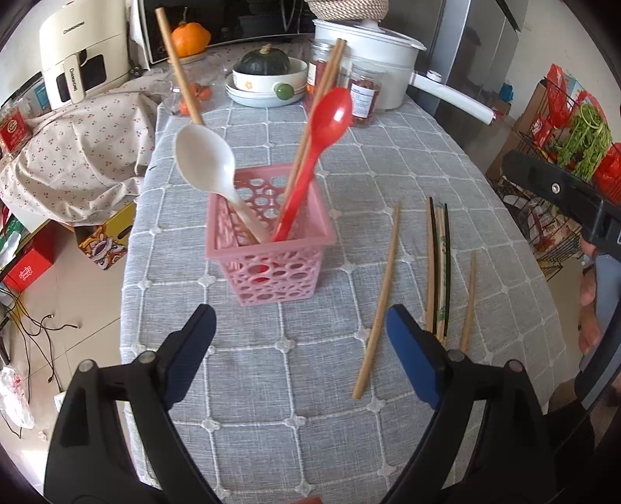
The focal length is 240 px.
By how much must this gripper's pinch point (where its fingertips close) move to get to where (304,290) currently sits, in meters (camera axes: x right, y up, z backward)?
(0.004, -0.005, -0.070)

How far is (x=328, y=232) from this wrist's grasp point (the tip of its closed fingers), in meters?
0.046

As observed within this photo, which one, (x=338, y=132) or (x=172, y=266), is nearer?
(x=338, y=132)

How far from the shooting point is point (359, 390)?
16.7 cm

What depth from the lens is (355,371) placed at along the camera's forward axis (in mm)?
182

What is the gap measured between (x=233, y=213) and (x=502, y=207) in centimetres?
43.4

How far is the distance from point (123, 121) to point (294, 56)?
0.473 m

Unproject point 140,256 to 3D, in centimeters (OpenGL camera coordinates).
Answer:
(-18.1, -1.4, -22.7)

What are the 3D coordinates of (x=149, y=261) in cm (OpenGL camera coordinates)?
(-16.6, -1.9, -22.5)

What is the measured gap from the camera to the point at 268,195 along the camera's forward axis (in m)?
0.190

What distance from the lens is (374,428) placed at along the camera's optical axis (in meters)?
0.152

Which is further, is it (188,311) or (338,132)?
(188,311)

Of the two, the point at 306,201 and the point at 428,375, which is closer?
the point at 428,375

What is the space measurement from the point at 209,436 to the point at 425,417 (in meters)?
0.192

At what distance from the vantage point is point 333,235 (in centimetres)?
13.9

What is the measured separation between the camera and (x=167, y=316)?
0.196 m

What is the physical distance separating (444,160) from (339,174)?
0.225 meters

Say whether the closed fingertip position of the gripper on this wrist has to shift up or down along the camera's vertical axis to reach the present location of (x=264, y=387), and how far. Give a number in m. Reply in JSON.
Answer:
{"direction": "down", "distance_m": 0.085}

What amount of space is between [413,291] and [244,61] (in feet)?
1.546

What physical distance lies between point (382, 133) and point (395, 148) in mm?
43

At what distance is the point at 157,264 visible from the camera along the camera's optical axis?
0.737 feet

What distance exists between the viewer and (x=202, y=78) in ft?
1.219

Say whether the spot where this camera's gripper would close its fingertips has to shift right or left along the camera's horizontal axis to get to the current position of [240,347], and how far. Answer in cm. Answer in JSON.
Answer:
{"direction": "left", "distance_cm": 5.1}

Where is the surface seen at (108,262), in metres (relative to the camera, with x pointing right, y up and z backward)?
(-0.542, -0.052, -0.516)

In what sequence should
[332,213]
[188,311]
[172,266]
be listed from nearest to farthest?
[188,311] < [172,266] < [332,213]

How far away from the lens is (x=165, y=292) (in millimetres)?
209

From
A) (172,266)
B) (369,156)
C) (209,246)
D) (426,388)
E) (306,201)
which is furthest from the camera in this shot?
(369,156)
